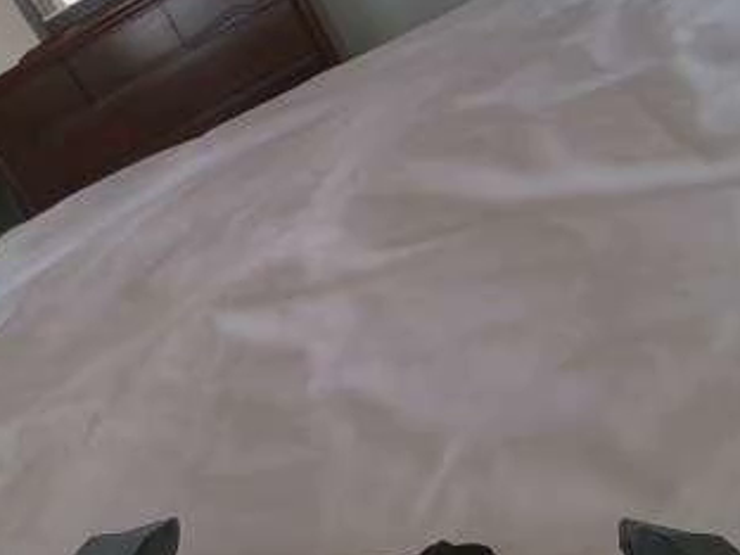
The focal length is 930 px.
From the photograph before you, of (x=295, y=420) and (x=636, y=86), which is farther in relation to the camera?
(x=636, y=86)

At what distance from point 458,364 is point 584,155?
20.2 centimetres

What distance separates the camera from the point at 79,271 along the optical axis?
3.299 ft

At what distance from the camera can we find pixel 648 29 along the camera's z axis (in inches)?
28.61

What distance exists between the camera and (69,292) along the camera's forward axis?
94.6cm

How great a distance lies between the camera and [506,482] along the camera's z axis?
0.38 meters

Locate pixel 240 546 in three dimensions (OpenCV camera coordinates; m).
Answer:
(-0.060, 0.125, 0.424)

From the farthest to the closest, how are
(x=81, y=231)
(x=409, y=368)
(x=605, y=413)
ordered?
(x=81, y=231), (x=409, y=368), (x=605, y=413)

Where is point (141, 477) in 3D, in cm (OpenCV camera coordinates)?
(-12.8, 11.3, 51.3)

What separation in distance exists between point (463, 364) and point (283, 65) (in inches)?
102.22

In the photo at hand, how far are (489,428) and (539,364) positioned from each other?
0.04 metres

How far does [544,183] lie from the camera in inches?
23.21

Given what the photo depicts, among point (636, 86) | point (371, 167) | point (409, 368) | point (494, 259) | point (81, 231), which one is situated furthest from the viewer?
point (81, 231)

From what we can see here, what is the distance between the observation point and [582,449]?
373mm

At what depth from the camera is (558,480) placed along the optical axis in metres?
0.36

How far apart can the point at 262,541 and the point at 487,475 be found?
0.363 ft

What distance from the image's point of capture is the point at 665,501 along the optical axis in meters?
0.33

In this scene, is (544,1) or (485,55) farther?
(544,1)

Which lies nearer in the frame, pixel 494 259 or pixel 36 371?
pixel 494 259

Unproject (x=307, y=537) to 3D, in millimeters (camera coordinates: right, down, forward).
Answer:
(-28, 117, 412)

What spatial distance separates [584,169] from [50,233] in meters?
0.92

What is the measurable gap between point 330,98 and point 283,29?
5.848 feet

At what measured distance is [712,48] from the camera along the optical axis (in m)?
0.64
